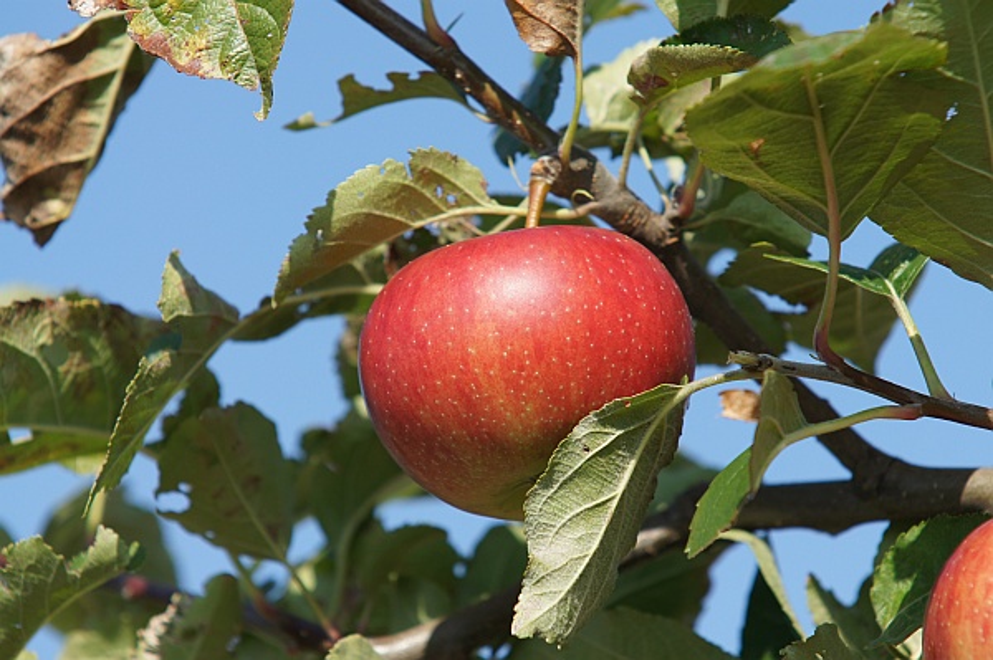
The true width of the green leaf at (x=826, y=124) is 54 millimeters.
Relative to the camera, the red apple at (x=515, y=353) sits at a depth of 435 millimeters.
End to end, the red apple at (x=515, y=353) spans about 76 millimeters.
